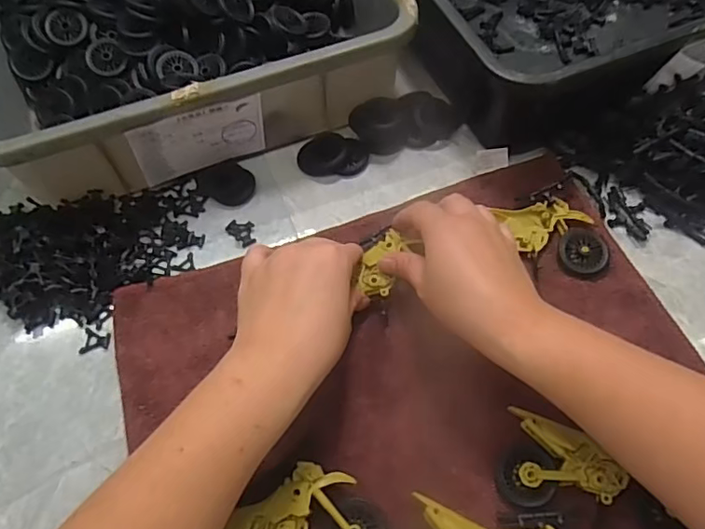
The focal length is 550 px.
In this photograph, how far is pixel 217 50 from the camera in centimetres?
52.0

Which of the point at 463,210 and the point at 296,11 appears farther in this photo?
the point at 296,11

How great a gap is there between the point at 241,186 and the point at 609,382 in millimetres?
326

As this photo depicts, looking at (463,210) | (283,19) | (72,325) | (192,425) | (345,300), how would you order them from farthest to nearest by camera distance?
1. (283,19)
2. (72,325)
3. (463,210)
4. (345,300)
5. (192,425)

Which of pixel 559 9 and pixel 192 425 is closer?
pixel 192 425

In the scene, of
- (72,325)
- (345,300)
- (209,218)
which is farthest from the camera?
(209,218)

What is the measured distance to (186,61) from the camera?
0.50 m

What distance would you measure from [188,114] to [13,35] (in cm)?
24.5

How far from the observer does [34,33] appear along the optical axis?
510 millimetres

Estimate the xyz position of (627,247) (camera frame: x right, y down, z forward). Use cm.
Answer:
(22.0, -1.4, 43.9)

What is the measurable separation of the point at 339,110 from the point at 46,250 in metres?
0.26

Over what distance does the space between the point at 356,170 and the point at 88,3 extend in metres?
0.31

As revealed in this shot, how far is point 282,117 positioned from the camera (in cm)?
46.7

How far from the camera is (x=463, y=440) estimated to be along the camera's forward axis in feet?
1.20

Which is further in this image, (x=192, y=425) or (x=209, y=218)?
(x=209, y=218)

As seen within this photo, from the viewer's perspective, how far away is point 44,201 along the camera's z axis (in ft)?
1.50

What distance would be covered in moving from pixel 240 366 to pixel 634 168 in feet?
1.19

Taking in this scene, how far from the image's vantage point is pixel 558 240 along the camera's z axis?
43.0 cm

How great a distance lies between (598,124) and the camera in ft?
1.51

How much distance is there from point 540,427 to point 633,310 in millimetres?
126

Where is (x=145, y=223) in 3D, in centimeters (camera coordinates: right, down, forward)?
(-17.3, -3.5, 45.8)

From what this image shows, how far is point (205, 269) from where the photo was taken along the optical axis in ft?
1.43

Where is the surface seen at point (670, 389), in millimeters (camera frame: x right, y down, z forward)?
(161, 63, 278)
